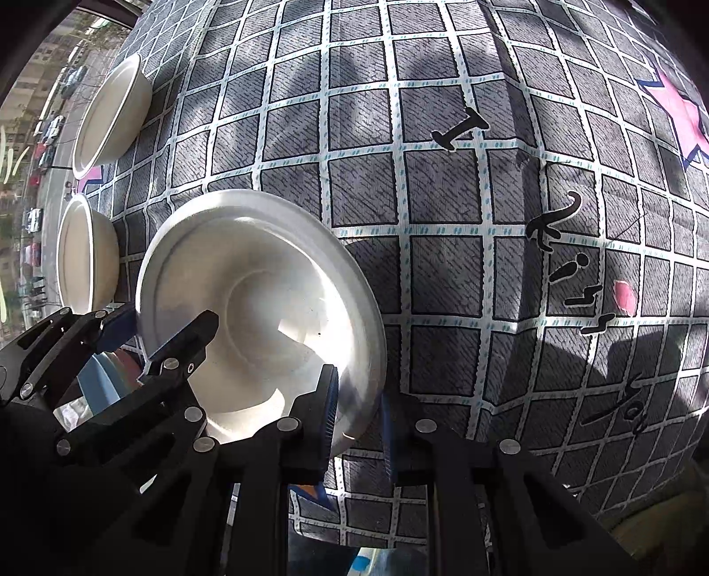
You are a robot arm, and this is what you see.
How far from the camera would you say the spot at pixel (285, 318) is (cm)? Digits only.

14.3

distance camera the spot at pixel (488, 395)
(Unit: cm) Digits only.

13.6

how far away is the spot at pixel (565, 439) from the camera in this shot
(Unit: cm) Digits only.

12.6

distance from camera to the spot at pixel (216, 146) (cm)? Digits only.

15.6

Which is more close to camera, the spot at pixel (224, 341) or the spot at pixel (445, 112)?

spot at pixel (445, 112)

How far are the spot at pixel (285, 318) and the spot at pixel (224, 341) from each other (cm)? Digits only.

4.5

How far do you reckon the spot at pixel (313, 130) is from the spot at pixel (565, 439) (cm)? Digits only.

25.8

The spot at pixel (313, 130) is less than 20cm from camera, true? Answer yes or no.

Yes.

